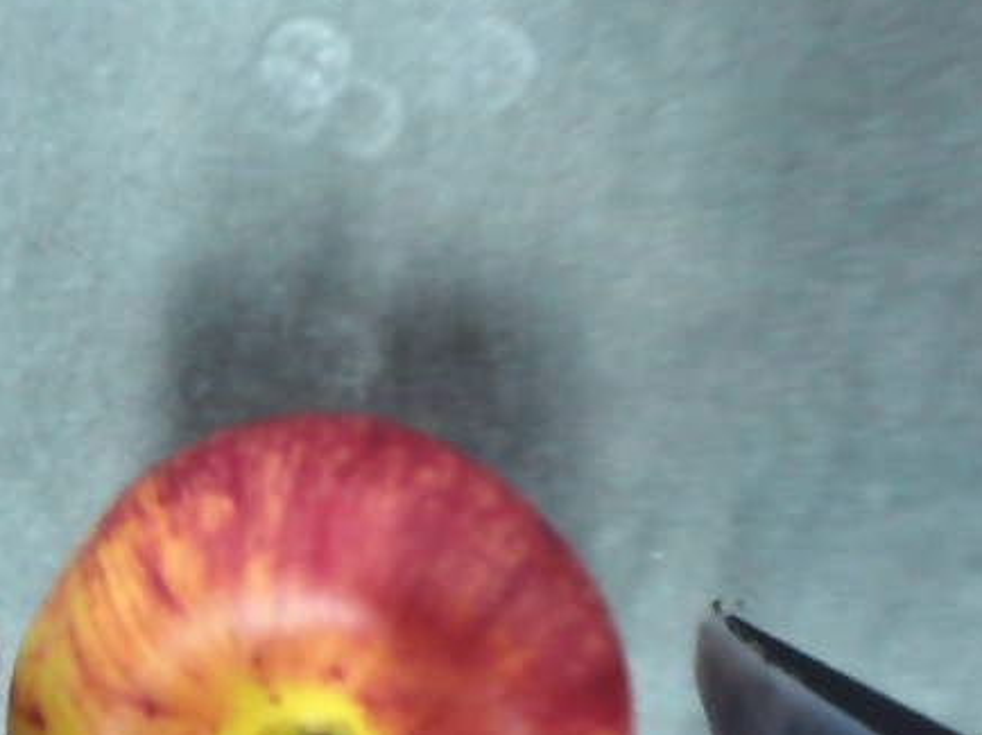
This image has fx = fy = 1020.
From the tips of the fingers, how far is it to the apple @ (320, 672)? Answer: 0.025 metres
